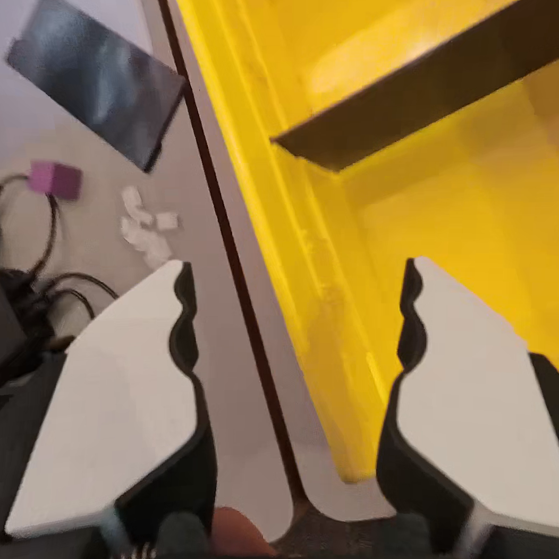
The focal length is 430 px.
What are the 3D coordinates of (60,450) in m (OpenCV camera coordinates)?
(-0.035, 0.028, 0.070)

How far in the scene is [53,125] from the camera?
1.228 feet

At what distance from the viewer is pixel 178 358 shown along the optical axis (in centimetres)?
9.3

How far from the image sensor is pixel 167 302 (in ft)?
0.35

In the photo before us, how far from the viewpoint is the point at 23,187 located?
1.273 ft

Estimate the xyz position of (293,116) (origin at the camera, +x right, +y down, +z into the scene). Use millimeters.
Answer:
(8, -85, 229)

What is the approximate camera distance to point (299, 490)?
0.27m

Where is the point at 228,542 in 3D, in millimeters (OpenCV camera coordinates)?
(-16, 81, 128)

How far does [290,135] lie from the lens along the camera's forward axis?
0.19 m

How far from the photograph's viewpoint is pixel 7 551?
57mm

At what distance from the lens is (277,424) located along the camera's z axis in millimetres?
275

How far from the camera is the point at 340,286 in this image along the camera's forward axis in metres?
0.19

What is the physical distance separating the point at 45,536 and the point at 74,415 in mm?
21
